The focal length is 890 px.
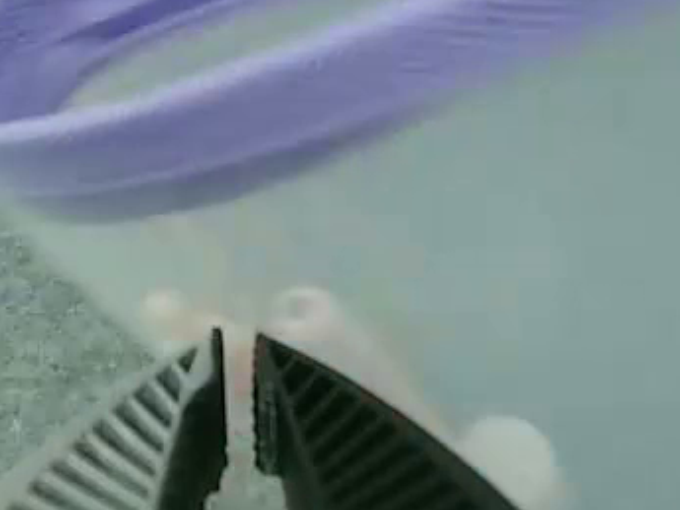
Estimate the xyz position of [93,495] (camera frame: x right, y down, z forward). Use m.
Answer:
(-0.026, 0.025, 0.094)

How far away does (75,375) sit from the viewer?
1.081ft

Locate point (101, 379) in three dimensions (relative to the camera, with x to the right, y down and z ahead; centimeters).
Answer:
(-8.8, 4.6, 32.6)

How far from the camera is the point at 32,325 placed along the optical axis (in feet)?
1.15

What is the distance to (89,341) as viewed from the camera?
13.45 inches

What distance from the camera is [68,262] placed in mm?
375

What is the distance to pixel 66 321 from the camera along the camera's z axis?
0.35 m

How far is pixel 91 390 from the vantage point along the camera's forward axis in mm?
323

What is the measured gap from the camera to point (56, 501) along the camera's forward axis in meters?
0.09

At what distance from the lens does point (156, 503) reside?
9.4 cm

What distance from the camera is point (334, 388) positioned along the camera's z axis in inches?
4.73
